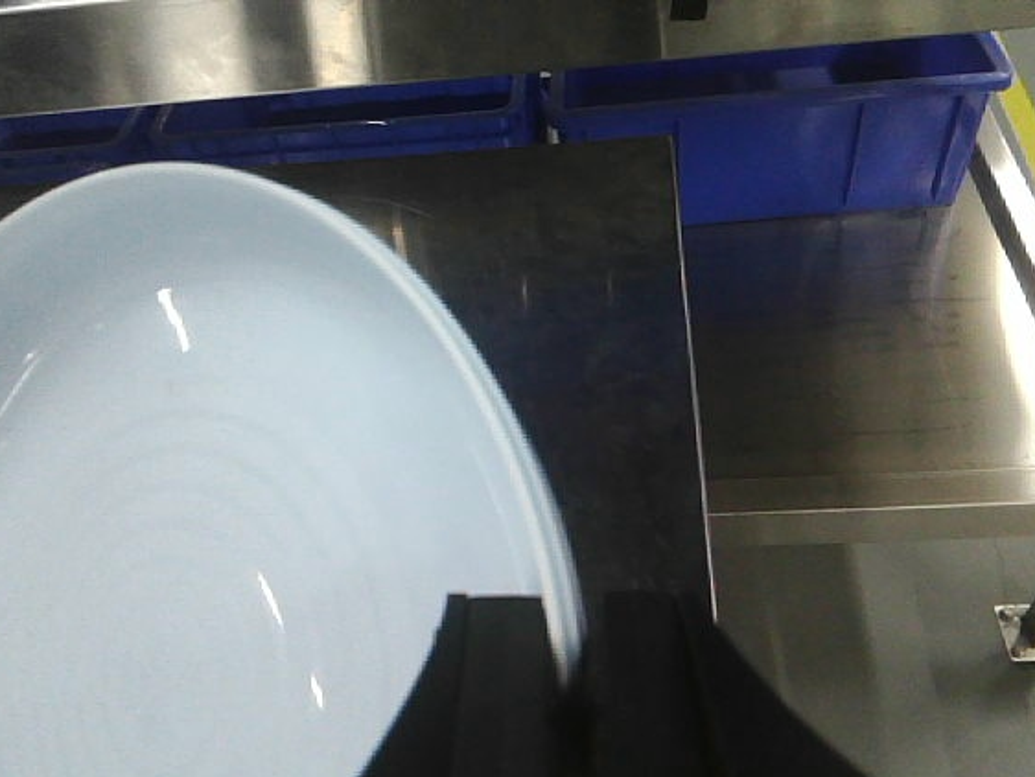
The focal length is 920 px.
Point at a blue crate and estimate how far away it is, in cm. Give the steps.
Position in the image: (225, 133)
Edge pixels: (151, 139), (537, 109)
Size in the image = sqrt((537 - 151)**2 + (139 - 109)**2) = 387 px
Actual size ~ 40.4 cm
Depth = focal length * actual size / size in the image = 920 * 40.4 / 387 = 96.0 cm
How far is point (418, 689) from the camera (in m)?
0.096
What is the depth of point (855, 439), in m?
0.875
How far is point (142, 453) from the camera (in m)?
0.175
